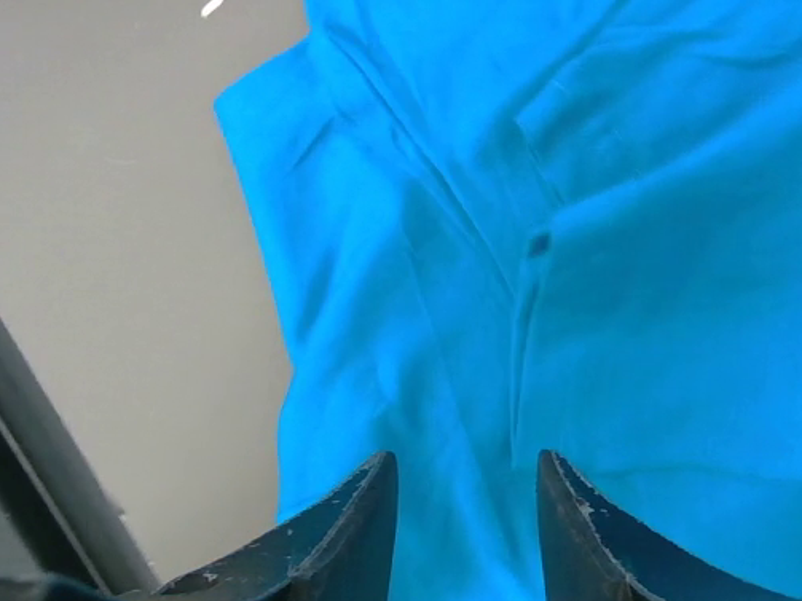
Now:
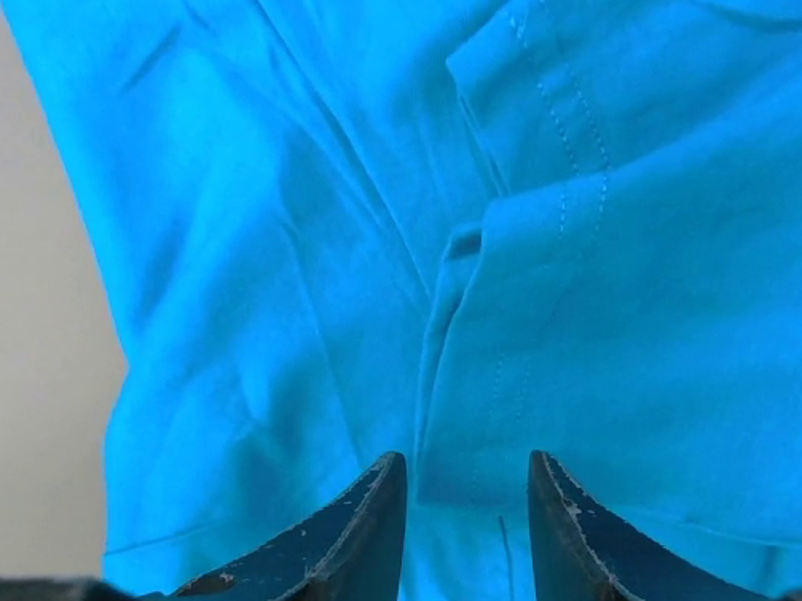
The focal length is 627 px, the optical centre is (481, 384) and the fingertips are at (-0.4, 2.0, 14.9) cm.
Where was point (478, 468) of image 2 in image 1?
[562, 432]
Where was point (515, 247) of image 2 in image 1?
[576, 242]
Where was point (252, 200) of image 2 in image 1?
[381, 234]
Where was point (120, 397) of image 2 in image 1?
[289, 390]
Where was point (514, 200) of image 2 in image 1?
[571, 208]
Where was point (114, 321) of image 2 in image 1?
[283, 334]
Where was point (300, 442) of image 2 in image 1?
[422, 418]
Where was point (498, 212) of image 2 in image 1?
[560, 218]
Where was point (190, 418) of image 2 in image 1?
[340, 401]
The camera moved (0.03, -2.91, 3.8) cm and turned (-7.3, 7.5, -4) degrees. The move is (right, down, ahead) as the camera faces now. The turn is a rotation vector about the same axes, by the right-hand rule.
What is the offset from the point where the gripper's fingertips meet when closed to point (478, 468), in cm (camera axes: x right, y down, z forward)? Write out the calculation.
In image 1: (562, 432)
Lens distortion: small
Without the rotation = (562, 432) rotated by (7.3, -7.5, 4) degrees = (479, 355)
Disparity in y = 355 - 468 = -113 px
Pixels from centre = 355 - 384 = -29 px
Depth = (focal length * move down - pixels from centre * move ahead) / disparity = (627 * (-2.91) - (-29) * 3.8) / (-113) = (-1824.57 - (-110.2)) / (-113) = -1714.37 / (-113) = 15.2 cm
Right of the camera = (x - centre x) * depth / focal length = (478 - 481) * 15.2 / 627 = -0.1 cm
Down from the camera = (y - centre y) * depth / focal length = (468 - 384) * 15.2 / 627 = 2.0 cm
Offset = (right, down, depth) - fingertips = (-0.1, 2.0, 15.2) - (-0.4, 2.0, 14.9) = (0.3, 0.0, 0.3) cm
Between the fingers? yes
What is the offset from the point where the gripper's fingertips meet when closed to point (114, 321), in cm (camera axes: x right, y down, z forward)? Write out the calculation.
In image 1: (283, 334)
Lens distortion: small
Without the rotation = (283, 334) rotated by (7.3, -7.5, 4) degrees = (190, 230)
Disparity in y = 230 - 321 = -91 px
Pixels from centre = 230 - 384 = -154 px
Depth = (focal length * move down - pixels from centre * move ahead) / disparity = (627 * (-2.91) - (-154) * 3.8) / (-91) = (-1824.57 - (-585.2)) / (-91) = -1239.37 / (-91) = 13.6 cm
Right of the camera = (x - centre x) * depth / focal length = (114 - 481) * 13.6 / 627 = -8.0 cm
Down from the camera = (y - centre y) * depth / focal length = (321 - 384) * 13.6 / 627 = -1.4 cm
Offset = (right, down, depth) - fingertips = (-8.0, -1.4, 13.6) - (-0.4, 2.0, 14.9) = (-7.6, -3.4, -1.3) cm
Between the fingers? no
